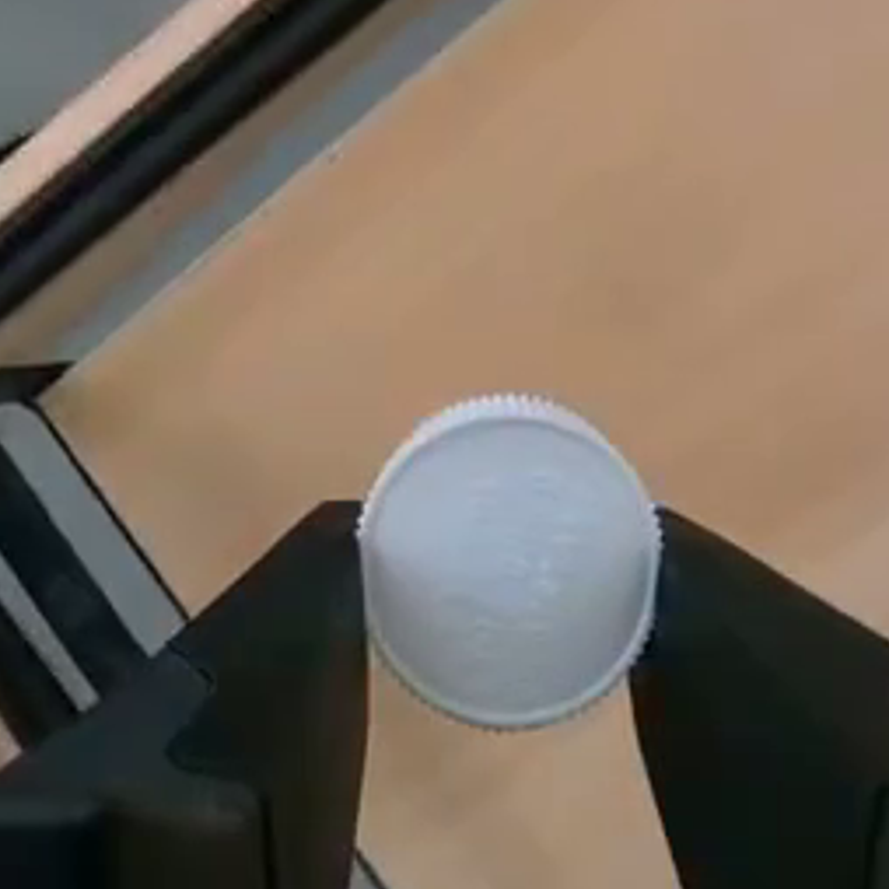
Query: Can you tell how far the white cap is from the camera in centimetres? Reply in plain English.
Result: The distance between the lens and the white cap is 9.1 centimetres.
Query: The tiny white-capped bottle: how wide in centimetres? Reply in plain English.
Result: From the image, the width of the tiny white-capped bottle is estimated at 2.5 centimetres.
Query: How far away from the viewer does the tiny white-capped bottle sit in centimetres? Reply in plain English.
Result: Seen from the camera, the tiny white-capped bottle lies at a depth of 9.1 centimetres.
